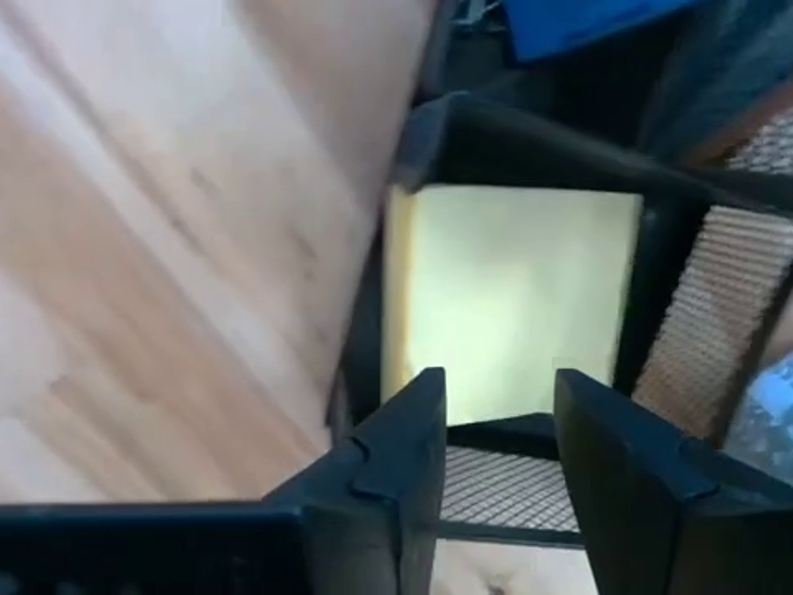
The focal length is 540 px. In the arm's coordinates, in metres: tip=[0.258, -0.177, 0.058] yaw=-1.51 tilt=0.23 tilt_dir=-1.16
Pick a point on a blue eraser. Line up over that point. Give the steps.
Blue eraser: at (554, 25)
Spot straight below the gripper: (448, 302)
Error right in the picture ~ 0.026 m
Error up in the picture ~ 0.077 m
Picture right, in the arm's axes = (cos(yaw), sin(yaw)) = (cos(-1.51), sin(-1.51)) = (0.061, -0.998)
Picture up, in the arm's axes = (-sin(yaw), cos(yaw)) = (0.998, 0.061)
Move = error right * picture right + error up * picture up = 0.026 * (0.061, -0.998) + 0.077 * (0.998, 0.061) = (0.078, -0.021) m
New position = tip + move = (0.258, -0.177) + (0.078, -0.021) = (0.336, -0.198) m
Distance to move = sqrt(0.078**2 + (-0.021)**2) = 0.081 m
Lined up before moving (within 0.02 m)? 0.081 >= 0.02, so no
